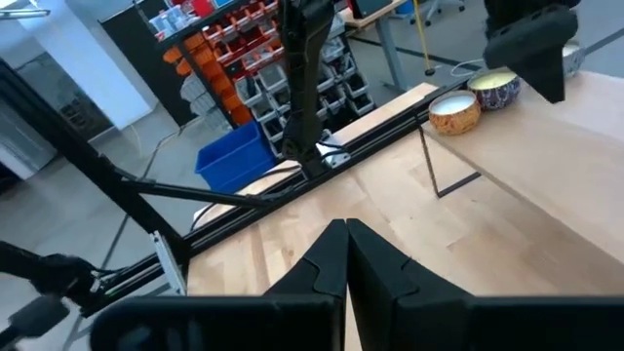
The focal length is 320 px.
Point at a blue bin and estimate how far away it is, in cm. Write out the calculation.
Position in the image: (235, 160)
Edge pixels: (203, 178), (264, 143)
Size in pixels = √((264 - 203)² + (178 - 143)²) = 70 px
Actual size ≈ 49.8 cm
Depth = focal length × actual size / size in pixels = 320 × 49.8 / 70 = 227.7 cm
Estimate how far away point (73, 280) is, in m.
0.686
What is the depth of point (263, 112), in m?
2.310
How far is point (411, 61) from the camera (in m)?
3.127
